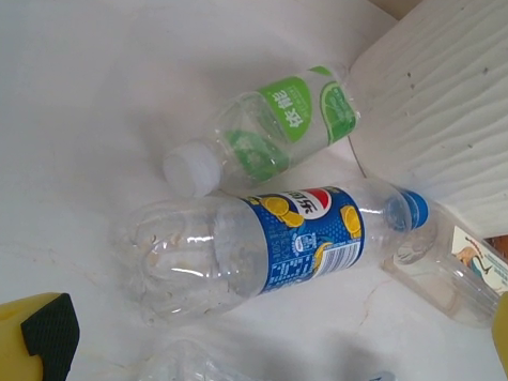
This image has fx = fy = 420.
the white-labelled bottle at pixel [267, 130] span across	53 mm.
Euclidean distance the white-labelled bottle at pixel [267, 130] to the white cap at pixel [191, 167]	53 mm.
